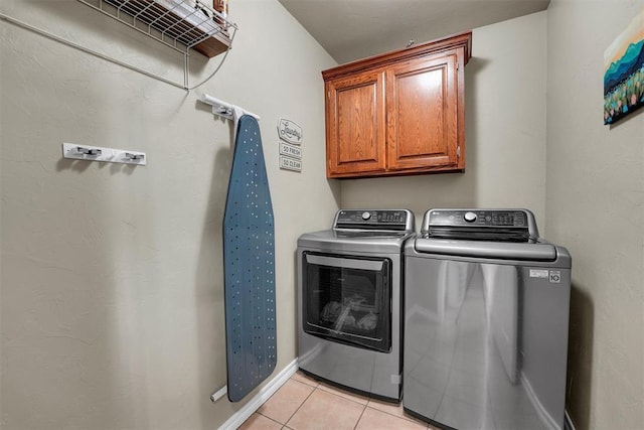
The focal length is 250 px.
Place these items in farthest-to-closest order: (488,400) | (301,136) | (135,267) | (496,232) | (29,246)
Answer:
1. (301,136)
2. (496,232)
3. (488,400)
4. (135,267)
5. (29,246)

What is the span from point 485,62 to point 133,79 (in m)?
2.27

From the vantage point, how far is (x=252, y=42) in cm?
142

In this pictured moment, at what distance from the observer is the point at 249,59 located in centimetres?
140

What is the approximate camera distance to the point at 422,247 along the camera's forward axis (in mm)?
1323

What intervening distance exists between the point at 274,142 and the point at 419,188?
129cm

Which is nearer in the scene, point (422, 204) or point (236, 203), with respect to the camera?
point (236, 203)

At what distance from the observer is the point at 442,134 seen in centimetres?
171

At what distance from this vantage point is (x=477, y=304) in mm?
1203

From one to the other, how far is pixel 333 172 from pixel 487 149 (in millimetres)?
1205

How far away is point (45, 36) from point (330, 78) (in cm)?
174

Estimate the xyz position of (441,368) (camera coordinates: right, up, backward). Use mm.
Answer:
(627, -804, -1294)

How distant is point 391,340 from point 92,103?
1.72 metres

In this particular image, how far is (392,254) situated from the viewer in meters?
1.41

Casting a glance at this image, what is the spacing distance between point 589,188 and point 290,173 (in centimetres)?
157

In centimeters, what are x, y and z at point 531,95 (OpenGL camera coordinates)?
(150, 86, -176)

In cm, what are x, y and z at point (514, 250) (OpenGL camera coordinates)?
(89, -16, -114)

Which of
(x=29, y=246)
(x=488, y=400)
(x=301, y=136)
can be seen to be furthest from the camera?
(x=301, y=136)

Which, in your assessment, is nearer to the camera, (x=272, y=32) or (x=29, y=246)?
(x=29, y=246)

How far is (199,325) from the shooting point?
1160 millimetres

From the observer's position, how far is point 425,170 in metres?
1.81

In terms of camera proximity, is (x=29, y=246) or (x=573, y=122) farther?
(x=573, y=122)

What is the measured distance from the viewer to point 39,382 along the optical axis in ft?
2.35
